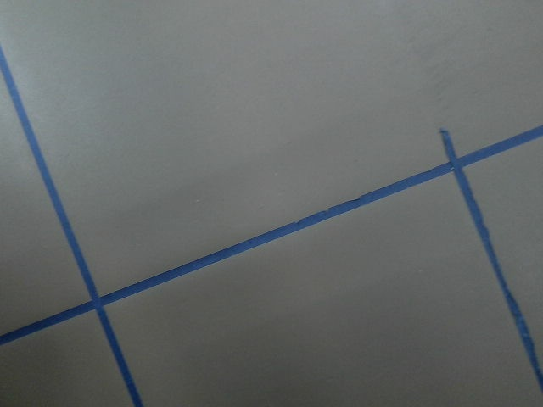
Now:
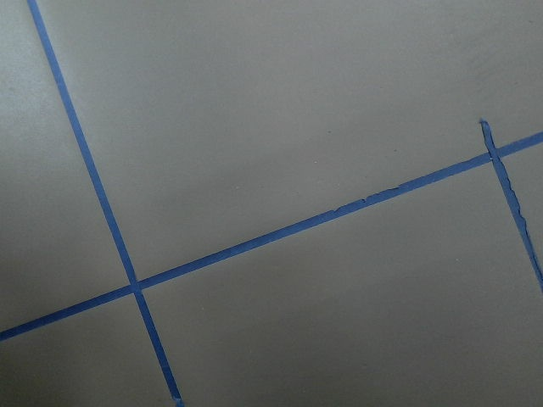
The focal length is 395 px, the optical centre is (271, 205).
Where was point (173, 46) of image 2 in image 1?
[129, 56]
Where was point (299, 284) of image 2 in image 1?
[262, 297]
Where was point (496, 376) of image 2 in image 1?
[460, 386]
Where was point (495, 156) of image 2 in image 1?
[456, 166]
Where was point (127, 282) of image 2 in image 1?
[88, 298]
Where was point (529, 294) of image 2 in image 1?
[492, 304]
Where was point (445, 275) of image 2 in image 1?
[408, 286]
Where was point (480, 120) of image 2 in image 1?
[440, 130]
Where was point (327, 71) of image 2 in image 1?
[286, 81]
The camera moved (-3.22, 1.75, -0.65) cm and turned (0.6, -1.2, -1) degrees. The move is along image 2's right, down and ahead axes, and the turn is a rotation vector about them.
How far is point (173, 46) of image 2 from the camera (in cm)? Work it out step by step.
Match in image 1: (129, 56)
Lens distortion: small
With the camera's turn undone = (129, 56) rotated by (-0.6, 1.2, 1) degrees = (141, 59)
Shift in x = 141 - 173 = -32 px
Pixels from centre = 141 - 271 = -130 px
Depth = (focal length × move right - pixels from centre × move ahead) / shift = (395 × (-3.22) - (-130) × (-0.65)) / (-32) = (-1271.9 - 84.5) / (-32) = -1356.4 / (-32) = 42.4 cm
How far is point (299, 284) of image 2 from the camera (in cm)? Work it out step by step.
Match in image 1: (262, 297)
Lens distortion: small
With the camera's turn undone = (262, 297) rotated by (-0.6, 1.2, 1) degrees = (269, 301)
Shift in x = 269 - 299 = -30 px
Pixels from centre = 269 - 271 = -2 px
Depth = (focal length × move right - pixels from centre × move ahead) / shift = (395 × (-3.22) - (-2) × (-0.65)) / (-30) = (-1271.9 - 1.3) / (-30) = -1273.2 / (-30) = 42.4 cm
